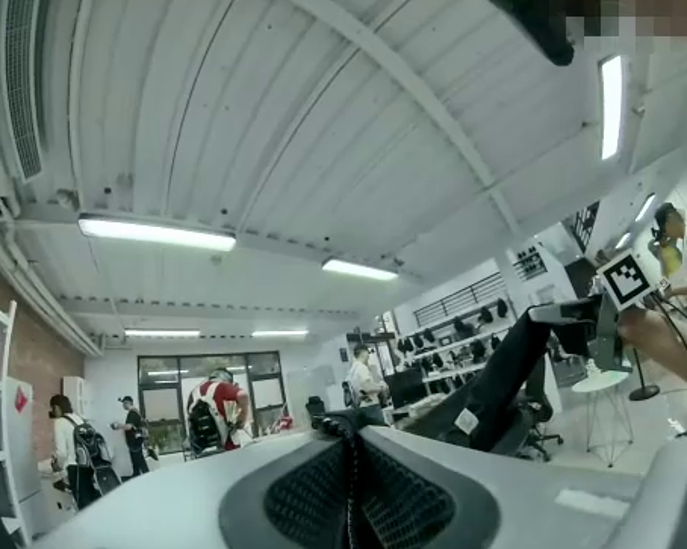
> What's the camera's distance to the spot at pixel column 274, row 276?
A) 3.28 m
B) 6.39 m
A) 3.28 m
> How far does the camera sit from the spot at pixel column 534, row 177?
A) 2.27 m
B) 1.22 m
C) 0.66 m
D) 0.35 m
A) 2.27 m
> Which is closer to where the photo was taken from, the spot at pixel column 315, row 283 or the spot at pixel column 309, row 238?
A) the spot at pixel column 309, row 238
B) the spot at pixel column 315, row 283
A) the spot at pixel column 309, row 238
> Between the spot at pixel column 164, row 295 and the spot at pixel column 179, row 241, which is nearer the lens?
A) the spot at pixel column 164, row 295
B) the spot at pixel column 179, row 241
B) the spot at pixel column 179, row 241
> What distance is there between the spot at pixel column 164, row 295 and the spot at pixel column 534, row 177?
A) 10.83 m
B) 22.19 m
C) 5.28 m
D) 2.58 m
C) 5.28 m
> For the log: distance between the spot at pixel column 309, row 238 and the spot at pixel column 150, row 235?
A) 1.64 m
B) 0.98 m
A) 1.64 m
